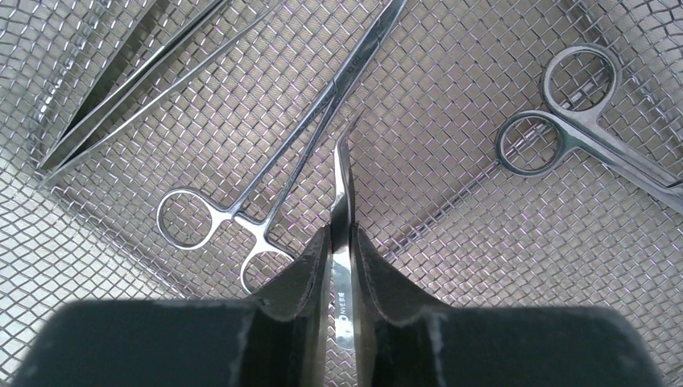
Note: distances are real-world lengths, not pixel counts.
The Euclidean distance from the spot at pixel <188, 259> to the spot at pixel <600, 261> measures 19 centimetres.
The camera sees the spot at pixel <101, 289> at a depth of 18 centimetres.
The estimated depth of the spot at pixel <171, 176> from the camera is 15 centimetres.
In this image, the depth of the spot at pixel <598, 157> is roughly 14 centimetres.
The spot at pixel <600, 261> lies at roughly 16 centimetres from the camera.
